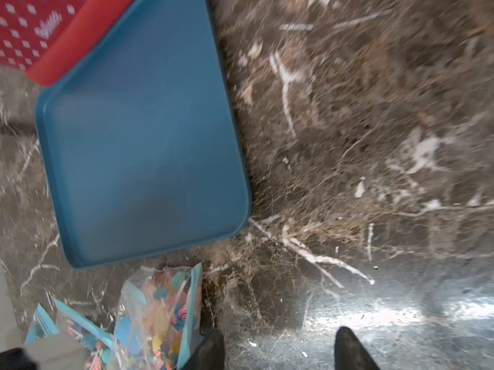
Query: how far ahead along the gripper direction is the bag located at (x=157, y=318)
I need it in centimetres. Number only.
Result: 13.7
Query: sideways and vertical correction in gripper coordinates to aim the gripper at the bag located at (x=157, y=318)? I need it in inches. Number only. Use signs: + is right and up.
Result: [-5.8, -6.1]
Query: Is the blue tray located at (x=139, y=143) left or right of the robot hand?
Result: left
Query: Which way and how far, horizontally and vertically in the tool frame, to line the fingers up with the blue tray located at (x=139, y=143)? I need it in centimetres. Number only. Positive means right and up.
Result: [-17.0, 2.4]
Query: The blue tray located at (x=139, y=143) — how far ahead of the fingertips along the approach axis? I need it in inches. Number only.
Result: 8.8
